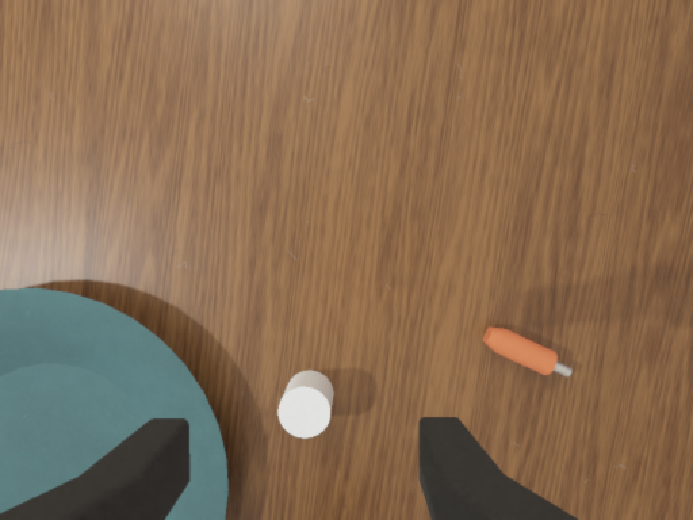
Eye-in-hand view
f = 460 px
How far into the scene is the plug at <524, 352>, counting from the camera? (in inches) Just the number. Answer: 8.7
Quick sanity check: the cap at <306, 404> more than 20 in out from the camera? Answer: no
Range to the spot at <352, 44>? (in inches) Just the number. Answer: 8.8
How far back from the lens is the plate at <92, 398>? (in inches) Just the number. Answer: 9.3
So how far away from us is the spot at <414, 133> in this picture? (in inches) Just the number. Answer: 8.9
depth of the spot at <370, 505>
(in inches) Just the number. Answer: 9.5
